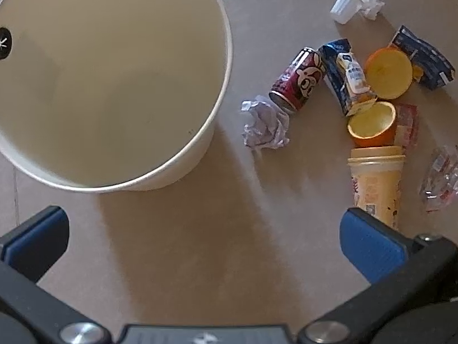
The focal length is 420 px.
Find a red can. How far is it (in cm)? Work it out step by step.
Location: (295, 85)
Edge pixels: (278, 106), (320, 55)
Span in the image = √((320 − 278)² + (106 − 55)²) = 66 px
True span ≈ 9.1 cm
Depth = focal length × true span / span in the image = 420 × 9.1 / 66 = 57.9 cm
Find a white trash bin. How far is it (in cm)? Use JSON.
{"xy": [102, 77], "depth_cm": 58.9}
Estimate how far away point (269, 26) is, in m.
0.632
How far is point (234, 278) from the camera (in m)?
0.547
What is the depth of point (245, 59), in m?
0.621
